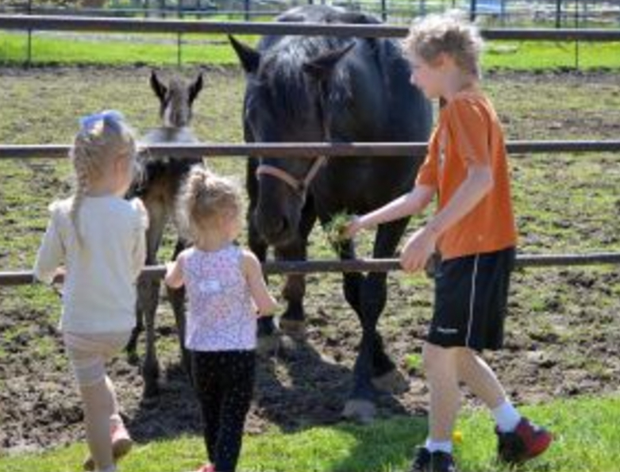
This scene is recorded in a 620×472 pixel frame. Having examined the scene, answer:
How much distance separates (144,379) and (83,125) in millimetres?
2109

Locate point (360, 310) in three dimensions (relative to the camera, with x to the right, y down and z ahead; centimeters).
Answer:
(24, 35, 579)

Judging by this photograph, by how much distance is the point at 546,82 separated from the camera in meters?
18.7

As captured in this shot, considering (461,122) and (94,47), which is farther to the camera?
(94,47)

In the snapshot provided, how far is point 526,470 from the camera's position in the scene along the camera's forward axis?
170 inches

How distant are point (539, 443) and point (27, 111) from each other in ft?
35.8

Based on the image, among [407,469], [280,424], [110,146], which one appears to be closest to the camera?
[110,146]

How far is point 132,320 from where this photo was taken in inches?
149

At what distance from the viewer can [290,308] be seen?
6596 millimetres

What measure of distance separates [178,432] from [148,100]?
34.1 ft

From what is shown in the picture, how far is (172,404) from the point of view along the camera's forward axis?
18.0ft

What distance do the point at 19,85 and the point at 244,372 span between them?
1408 centimetres

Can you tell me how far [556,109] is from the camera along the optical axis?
50.4 feet

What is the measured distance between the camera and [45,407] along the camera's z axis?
17.4ft

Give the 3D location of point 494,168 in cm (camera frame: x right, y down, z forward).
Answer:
(61, -22, 409)

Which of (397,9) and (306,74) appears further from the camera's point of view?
(397,9)

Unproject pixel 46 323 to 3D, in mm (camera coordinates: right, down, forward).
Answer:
(-1369, 454, 6459)

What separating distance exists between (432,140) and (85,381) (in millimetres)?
1453

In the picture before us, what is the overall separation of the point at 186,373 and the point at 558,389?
5.68ft

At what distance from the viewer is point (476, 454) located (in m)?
4.48

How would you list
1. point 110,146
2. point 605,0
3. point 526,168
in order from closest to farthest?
point 110,146
point 526,168
point 605,0

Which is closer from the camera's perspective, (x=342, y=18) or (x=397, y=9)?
(x=342, y=18)

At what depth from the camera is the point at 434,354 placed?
13.7 ft
